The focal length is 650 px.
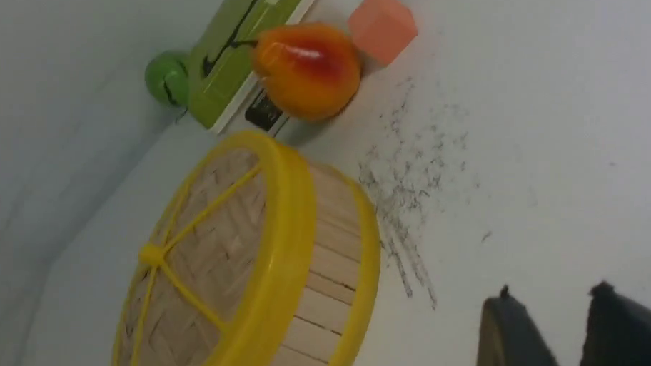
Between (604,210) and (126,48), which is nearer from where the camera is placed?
(604,210)

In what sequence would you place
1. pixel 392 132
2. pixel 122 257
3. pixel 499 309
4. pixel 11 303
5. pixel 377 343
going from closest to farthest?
pixel 499 309, pixel 377 343, pixel 392 132, pixel 122 257, pixel 11 303

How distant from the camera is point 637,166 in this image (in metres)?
0.31

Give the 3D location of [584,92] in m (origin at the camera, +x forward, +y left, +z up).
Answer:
(0.351, -0.136, 0.048)

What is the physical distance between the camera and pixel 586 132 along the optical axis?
0.34 metres

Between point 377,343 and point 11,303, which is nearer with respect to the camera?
point 377,343

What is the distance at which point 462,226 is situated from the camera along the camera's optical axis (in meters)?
0.37

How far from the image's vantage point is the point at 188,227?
0.42 metres

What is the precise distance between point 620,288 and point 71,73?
2.373 feet

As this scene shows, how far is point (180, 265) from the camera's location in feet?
1.35

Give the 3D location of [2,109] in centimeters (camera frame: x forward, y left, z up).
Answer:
(81.6, 41.7, 9.5)

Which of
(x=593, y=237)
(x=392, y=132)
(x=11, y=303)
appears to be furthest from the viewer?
(x=11, y=303)

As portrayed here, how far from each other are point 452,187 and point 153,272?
0.20m

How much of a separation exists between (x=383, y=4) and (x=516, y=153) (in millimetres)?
170

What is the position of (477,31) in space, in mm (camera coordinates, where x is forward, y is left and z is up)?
(443, -102, 102)

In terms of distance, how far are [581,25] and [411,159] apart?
0.422 ft

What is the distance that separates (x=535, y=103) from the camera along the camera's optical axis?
14.73 inches

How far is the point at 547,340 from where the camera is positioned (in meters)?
0.30

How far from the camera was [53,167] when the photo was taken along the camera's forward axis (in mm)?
885

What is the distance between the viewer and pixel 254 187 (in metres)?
0.40

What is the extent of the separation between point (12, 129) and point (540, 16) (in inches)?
27.41

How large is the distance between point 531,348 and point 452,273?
0.27 meters

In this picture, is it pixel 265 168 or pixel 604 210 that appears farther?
pixel 265 168
